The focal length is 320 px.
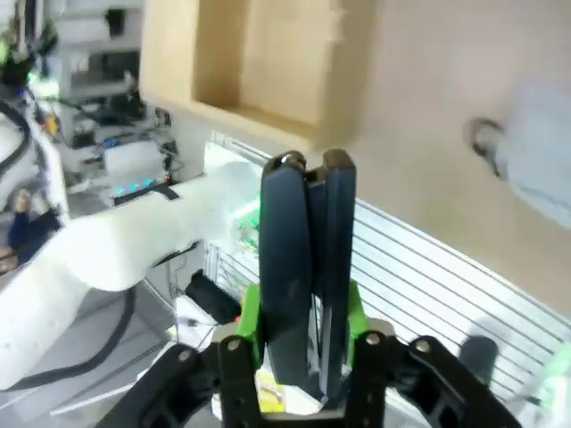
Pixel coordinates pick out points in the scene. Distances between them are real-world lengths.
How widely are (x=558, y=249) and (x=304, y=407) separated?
61.5cm

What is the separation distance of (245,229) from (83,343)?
324.0 cm

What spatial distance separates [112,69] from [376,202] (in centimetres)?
235.0

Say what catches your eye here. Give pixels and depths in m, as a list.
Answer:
- grey pouch [535, 169]: 0.234 m

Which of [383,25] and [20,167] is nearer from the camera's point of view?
[383,25]

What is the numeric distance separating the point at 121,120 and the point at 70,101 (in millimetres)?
443

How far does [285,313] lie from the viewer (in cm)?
12.4

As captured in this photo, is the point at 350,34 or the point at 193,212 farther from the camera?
the point at 193,212

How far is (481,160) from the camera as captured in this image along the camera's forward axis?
0.879 feet

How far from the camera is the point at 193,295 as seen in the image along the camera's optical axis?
83.6cm

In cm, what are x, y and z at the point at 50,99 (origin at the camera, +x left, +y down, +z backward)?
(132.2, -67.0, -136.8)

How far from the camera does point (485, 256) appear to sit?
29.3 centimetres

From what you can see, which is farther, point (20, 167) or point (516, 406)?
point (20, 167)

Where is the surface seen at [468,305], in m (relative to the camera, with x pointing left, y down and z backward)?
(-0.299, 0.142, -0.456)

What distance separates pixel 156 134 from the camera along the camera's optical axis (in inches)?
79.09

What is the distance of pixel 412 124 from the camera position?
30.0cm

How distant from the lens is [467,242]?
30.2 centimetres

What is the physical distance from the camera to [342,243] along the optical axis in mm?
112
